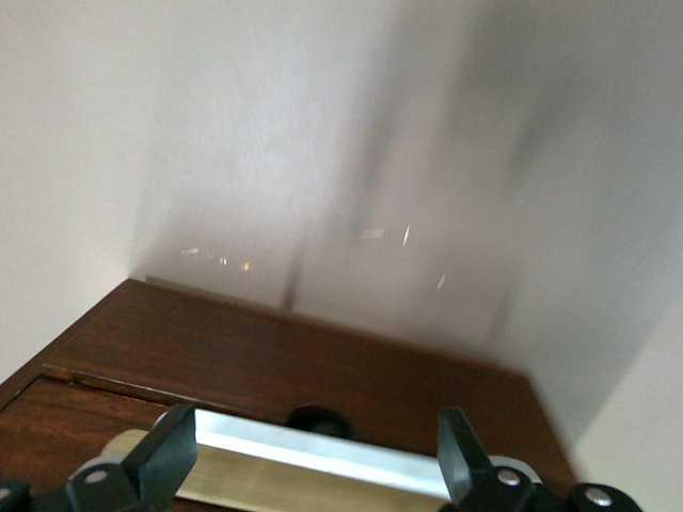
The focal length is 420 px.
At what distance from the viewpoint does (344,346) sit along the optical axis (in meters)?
0.32

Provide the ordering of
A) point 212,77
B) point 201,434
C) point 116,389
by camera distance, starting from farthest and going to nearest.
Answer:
point 212,77
point 116,389
point 201,434

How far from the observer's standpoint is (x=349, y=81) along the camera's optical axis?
0.870 feet

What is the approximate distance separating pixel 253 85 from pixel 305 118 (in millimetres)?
39

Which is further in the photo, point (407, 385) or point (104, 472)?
point (407, 385)

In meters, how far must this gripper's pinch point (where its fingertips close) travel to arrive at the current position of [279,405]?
0.08

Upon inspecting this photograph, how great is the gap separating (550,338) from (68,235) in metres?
0.39

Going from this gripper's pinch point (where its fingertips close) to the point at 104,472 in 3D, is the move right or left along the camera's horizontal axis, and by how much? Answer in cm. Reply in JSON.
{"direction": "left", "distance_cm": 5.3}

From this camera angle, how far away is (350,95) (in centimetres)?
26.9

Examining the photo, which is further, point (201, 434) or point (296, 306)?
point (296, 306)

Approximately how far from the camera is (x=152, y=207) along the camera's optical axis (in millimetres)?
307

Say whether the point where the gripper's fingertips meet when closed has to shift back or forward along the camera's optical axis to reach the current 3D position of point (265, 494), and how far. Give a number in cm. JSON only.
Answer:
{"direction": "forward", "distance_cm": 2.6}

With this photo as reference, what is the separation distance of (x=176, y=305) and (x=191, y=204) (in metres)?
0.08

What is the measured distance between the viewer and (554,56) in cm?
25.3

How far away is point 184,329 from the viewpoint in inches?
11.31

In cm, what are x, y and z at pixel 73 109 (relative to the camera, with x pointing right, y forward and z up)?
(-18.6, 28.1, 10.4)

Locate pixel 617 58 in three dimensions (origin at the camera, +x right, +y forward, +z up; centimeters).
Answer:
(16.7, 25.2, 12.4)

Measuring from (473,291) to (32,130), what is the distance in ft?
1.12

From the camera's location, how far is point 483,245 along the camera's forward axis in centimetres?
30.7

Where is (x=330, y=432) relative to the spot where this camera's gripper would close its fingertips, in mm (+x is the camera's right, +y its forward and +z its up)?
(2, 66, -34)

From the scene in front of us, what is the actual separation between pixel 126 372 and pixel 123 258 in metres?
0.12

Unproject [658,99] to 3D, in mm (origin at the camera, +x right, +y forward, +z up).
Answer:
(199, 260, 102)

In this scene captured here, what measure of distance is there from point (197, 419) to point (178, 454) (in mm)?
49

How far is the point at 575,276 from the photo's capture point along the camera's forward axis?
1.028 ft

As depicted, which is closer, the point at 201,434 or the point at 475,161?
the point at 201,434

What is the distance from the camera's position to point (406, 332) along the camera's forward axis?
1.117 feet

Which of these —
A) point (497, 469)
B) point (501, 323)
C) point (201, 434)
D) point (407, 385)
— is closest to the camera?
point (497, 469)
